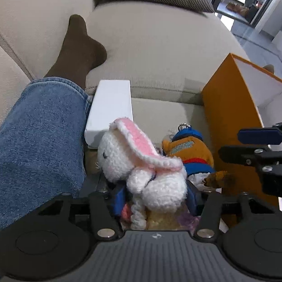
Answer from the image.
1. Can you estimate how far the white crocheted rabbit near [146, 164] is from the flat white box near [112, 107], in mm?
approximately 122 mm
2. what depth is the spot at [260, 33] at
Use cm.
approximately 188.8 cm
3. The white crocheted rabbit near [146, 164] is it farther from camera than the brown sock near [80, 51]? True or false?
false
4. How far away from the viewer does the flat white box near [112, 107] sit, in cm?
approximately 21.9 cm
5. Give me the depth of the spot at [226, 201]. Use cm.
approximately 8.5 cm
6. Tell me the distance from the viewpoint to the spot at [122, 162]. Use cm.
approximately 12.5 cm
